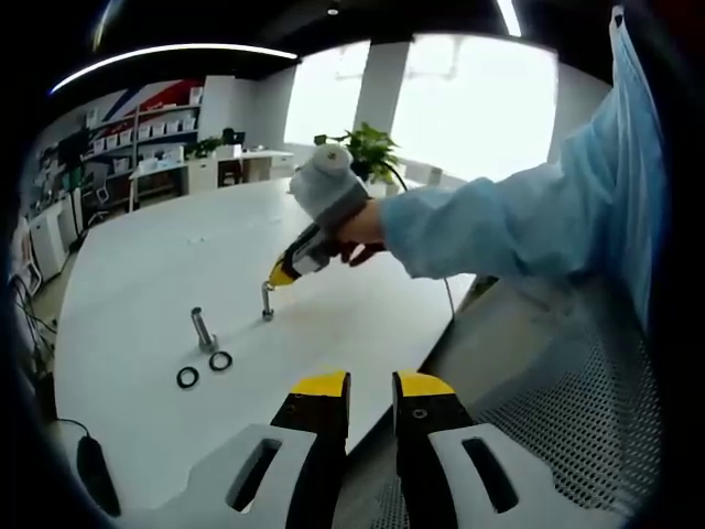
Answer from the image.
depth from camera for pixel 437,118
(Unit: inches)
Around 84.3 inches

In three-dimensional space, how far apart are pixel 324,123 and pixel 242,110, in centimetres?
Around 265.9 centimetres

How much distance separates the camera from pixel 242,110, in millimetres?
Around 3903 millimetres

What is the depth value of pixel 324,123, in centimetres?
Around 320.5 centimetres

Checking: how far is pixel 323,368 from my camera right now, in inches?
Around 11.2 inches

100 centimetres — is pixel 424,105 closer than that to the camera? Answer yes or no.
No

